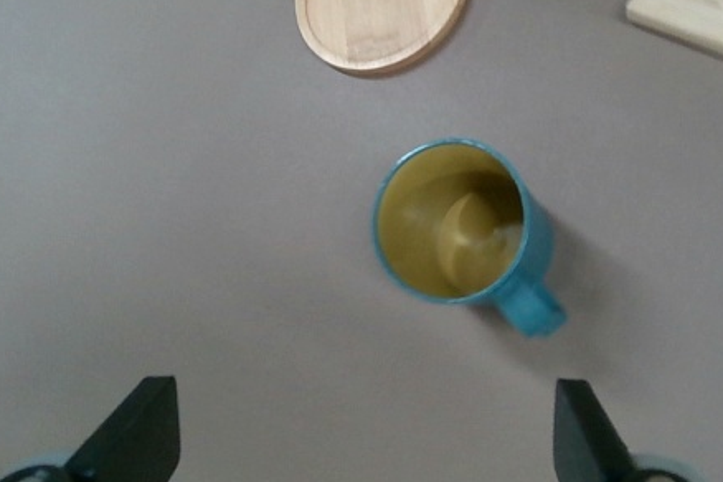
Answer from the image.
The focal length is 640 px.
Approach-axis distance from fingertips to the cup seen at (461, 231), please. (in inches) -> 9.5in
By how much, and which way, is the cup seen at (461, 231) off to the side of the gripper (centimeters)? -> right: 4.5cm
